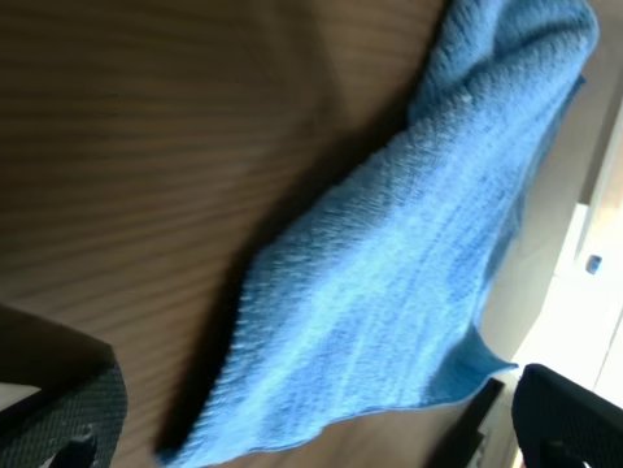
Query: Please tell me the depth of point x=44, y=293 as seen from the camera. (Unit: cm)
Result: 8.0 centimetres
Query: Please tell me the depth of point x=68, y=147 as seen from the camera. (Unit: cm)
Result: 7.5 centimetres
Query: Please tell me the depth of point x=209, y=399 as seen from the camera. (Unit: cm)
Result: 12.0 centimetres
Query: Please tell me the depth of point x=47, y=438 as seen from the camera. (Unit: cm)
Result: 7.1 centimetres
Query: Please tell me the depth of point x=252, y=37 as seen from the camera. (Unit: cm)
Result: 10.0 centimetres
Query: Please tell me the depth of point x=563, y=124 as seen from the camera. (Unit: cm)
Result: 44.7 centimetres
